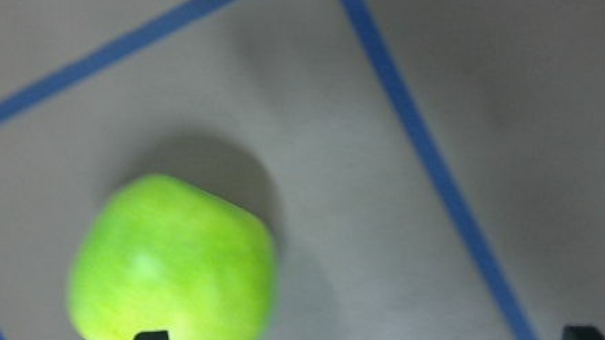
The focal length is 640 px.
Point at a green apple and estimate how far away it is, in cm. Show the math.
Pixel: (172, 259)
Endpoints: (85, 239), (267, 322)
Apparent span = sqrt((267 - 85)^2 + (322 - 239)^2) = 200 px
Actual span: about 8.0 cm
Depth = focal length * actual span / apparent span = 640 * 8.0 / 200 = 25.6 cm
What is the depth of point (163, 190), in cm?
25.8
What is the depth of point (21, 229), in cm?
28.4
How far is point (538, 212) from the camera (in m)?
0.265
